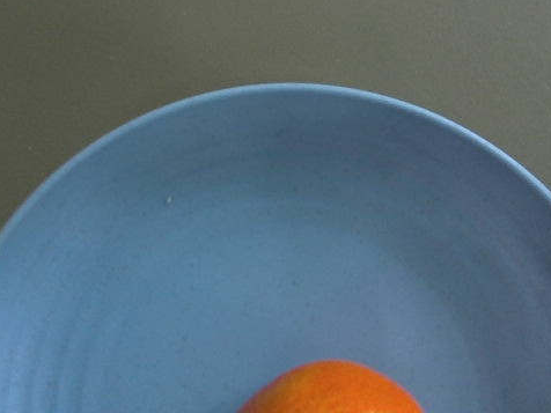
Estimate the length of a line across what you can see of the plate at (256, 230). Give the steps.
True size: about 10.0 cm
Opposite edges: (283, 85), (283, 369)
Apparent size = 369 - 85 = 284 px
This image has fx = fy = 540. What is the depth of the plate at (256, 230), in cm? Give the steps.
Depth = focal length * true size / apparent size = 540 * 10.0 / 284 = 19.0 cm
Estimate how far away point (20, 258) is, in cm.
17.2
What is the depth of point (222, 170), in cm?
18.8
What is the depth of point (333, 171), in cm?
18.9
